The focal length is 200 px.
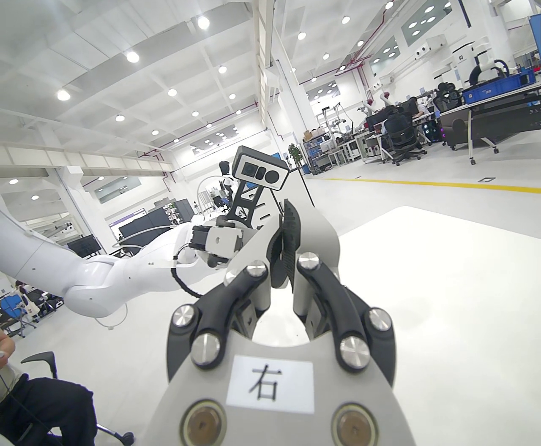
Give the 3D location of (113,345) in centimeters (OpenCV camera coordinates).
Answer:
(-181.2, 155.8, 213.5)

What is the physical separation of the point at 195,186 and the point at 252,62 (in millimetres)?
3493

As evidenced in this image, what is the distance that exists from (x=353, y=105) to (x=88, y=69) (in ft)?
21.30

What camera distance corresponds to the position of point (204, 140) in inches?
236.06

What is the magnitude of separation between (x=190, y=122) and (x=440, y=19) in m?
7.25

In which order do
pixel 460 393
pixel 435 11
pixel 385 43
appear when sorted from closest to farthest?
pixel 460 393 → pixel 435 11 → pixel 385 43

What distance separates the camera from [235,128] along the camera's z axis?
238.59 inches

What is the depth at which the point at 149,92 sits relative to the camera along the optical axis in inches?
154.18

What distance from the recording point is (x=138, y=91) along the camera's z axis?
12.232ft

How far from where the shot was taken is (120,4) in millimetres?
2115

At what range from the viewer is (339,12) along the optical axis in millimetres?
3717

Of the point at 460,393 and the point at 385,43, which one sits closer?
the point at 460,393

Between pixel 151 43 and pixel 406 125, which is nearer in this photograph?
pixel 151 43

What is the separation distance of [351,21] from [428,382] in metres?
6.06

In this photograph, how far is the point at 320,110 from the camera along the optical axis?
6267 mm

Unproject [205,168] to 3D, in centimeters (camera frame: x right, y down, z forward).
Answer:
(-188.9, -125.9, 583.7)

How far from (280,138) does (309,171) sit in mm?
1380

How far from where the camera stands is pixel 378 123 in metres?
3.93

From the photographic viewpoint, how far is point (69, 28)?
6.876ft

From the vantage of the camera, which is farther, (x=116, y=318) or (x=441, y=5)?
(x=441, y=5)

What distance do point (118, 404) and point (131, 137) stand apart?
18.339 feet

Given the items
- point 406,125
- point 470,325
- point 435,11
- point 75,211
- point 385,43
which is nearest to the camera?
point 470,325

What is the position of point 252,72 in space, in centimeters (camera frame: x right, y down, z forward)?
(-43.1, -339.2, 482.4)
